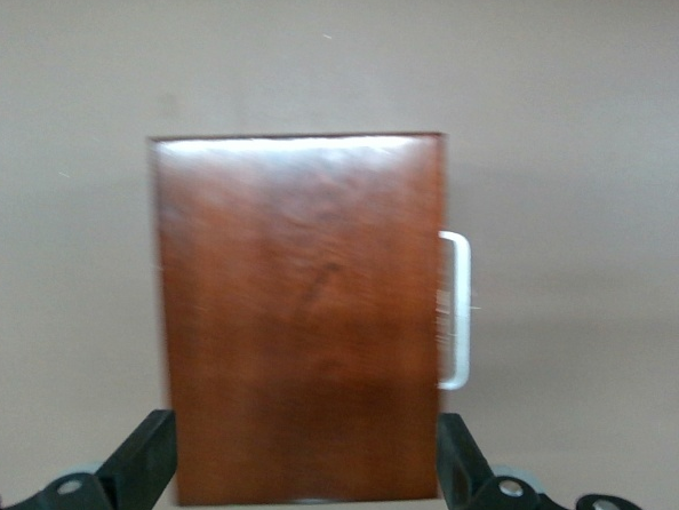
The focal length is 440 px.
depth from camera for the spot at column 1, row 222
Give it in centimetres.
Around 58.8 centimetres.
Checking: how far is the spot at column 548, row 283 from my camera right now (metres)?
Its depth is about 0.617 metres.
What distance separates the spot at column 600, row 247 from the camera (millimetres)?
Around 614 millimetres.
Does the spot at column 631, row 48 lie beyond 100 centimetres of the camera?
Nope
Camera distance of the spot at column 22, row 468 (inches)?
Depth: 24.5 inches.
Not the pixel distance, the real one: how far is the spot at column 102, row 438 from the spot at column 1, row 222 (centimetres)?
I'd say 32.9 centimetres.
